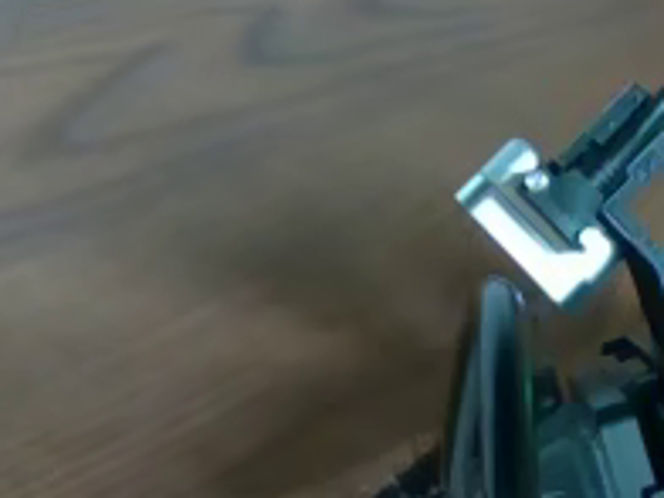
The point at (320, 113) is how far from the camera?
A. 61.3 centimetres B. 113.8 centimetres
A.
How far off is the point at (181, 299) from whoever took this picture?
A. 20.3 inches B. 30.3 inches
A.
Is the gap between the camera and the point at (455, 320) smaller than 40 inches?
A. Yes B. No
A.
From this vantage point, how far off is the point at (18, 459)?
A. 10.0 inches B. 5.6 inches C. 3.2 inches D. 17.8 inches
D.
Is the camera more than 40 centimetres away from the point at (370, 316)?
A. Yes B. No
A.
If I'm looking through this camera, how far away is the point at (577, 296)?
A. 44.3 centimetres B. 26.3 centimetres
B.
